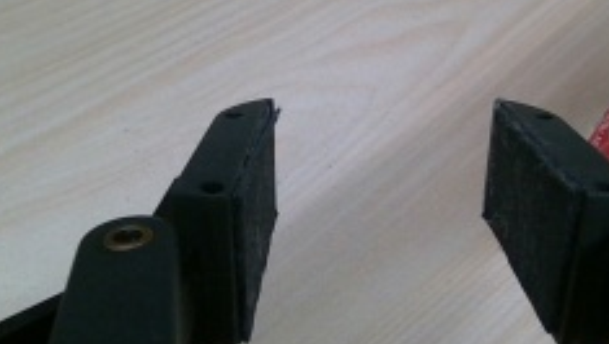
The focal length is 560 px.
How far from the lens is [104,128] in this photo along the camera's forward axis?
210 mm

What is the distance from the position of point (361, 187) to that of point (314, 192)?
0.056 feet

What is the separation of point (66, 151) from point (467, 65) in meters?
0.159

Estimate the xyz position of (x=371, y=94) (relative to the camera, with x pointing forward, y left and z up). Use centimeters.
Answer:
(22.2, -2.7, 3.1)

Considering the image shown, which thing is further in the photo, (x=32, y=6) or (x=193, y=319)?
(x=32, y=6)

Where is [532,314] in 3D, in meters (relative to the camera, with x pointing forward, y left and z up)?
(0.185, -0.077, -0.048)

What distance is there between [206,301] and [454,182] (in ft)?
0.462

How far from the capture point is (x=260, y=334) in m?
0.180

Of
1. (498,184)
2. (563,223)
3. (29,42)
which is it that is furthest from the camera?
(29,42)

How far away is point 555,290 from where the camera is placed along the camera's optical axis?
0.081m

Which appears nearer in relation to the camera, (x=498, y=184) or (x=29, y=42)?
(x=498, y=184)

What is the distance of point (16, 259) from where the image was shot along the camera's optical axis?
0.617ft

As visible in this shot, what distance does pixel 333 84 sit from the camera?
0.223m

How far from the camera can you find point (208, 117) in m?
0.214

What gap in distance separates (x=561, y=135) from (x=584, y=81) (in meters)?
0.159

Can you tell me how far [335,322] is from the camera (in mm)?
183

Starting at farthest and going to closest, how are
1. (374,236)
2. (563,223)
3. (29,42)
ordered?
(29,42)
(374,236)
(563,223)

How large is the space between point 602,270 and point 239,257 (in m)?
0.052

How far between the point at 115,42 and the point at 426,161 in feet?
0.431

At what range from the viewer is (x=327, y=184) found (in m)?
0.204

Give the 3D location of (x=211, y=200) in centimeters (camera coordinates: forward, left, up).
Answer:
(8.0, 1.3, -0.4)

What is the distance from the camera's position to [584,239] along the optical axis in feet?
0.250
